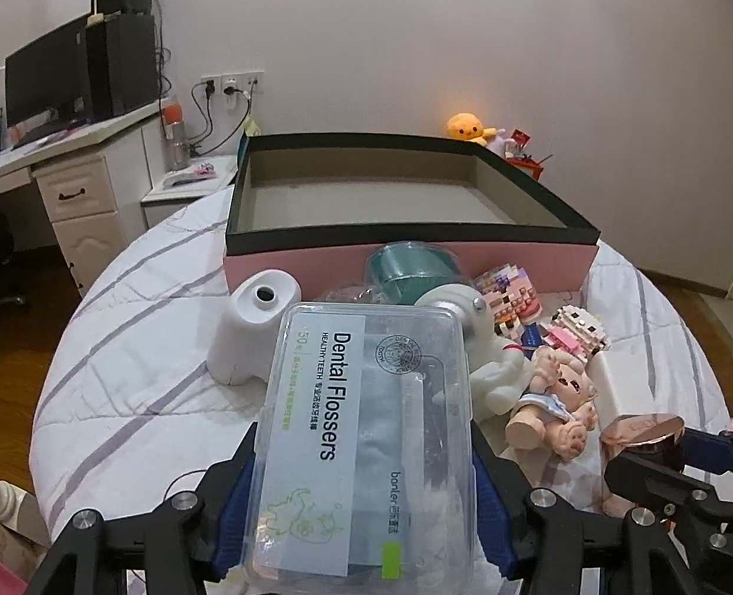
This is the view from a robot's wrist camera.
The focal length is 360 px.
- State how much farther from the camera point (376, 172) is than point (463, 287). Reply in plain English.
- Depth difference is 24.9 centimeters.
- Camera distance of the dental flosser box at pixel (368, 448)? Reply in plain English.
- The depth is 8.8 centimeters.
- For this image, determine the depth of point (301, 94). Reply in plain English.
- Point (301, 94) sits about 121.0 centimeters away.
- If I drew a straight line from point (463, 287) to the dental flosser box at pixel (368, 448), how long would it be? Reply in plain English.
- 10.6 centimeters
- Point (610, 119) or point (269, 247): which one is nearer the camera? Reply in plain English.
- Point (269, 247) is closest.
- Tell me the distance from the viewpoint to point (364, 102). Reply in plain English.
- That's 125.0 centimeters.
